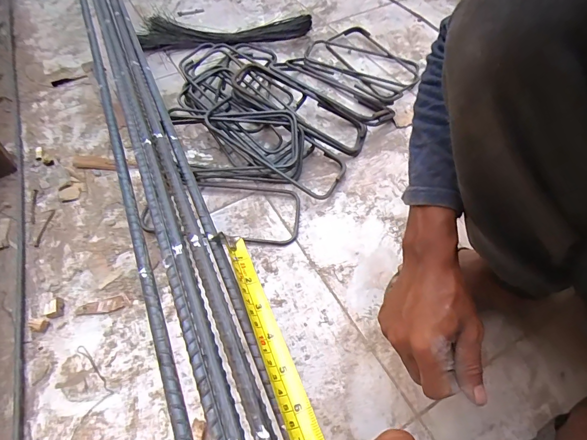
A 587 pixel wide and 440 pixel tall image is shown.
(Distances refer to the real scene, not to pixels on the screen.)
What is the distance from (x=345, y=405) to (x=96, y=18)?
66.1cm

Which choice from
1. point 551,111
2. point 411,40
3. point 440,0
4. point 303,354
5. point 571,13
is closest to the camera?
point 571,13

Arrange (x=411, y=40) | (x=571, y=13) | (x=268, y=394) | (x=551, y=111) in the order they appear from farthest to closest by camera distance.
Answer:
1. (x=411, y=40)
2. (x=268, y=394)
3. (x=551, y=111)
4. (x=571, y=13)

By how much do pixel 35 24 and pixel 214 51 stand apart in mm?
573

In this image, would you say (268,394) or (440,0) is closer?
(268,394)

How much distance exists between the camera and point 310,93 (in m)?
0.685

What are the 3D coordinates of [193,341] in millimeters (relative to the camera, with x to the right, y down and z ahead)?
(-77, 93, 271)

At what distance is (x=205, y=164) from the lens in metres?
0.642

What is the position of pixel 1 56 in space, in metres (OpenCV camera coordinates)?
(-0.706, -0.395, 0.852)

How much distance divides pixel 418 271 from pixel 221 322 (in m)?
0.177

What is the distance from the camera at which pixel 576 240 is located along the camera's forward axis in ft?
0.903

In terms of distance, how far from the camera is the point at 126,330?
0.479 meters

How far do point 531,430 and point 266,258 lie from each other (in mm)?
389

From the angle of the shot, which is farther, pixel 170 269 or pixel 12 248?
pixel 12 248

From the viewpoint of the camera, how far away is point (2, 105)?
747mm

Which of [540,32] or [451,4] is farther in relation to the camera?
[451,4]

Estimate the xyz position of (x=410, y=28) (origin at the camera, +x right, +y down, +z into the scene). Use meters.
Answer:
(0.299, -0.492, 0.905)

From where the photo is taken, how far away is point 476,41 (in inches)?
7.73

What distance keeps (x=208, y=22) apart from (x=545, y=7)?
2.971 feet

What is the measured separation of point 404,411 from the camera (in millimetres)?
421

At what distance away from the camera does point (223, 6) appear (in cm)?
96.8

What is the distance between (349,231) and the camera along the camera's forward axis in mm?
565

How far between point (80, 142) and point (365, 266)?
586mm
